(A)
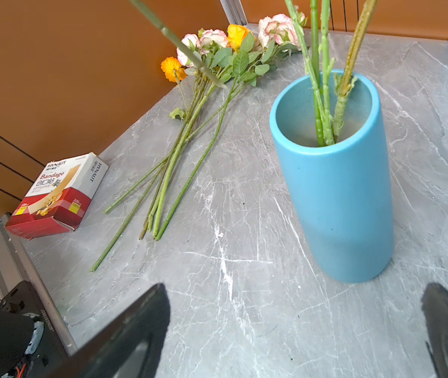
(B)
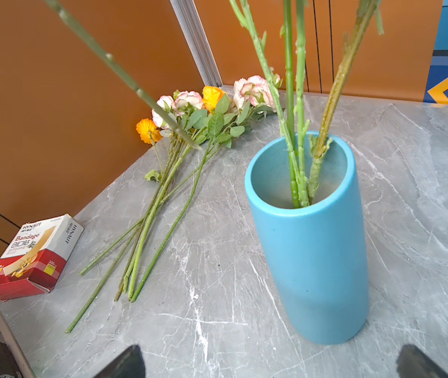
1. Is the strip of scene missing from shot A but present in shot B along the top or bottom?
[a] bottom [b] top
b
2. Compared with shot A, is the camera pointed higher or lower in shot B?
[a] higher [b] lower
a
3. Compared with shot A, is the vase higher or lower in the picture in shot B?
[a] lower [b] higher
a
